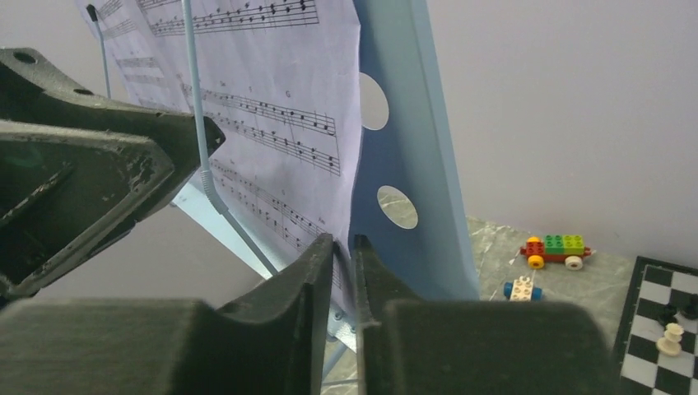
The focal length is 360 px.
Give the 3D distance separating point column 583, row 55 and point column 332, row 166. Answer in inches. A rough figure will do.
21 in

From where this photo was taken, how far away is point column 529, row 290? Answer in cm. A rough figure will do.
63 cm

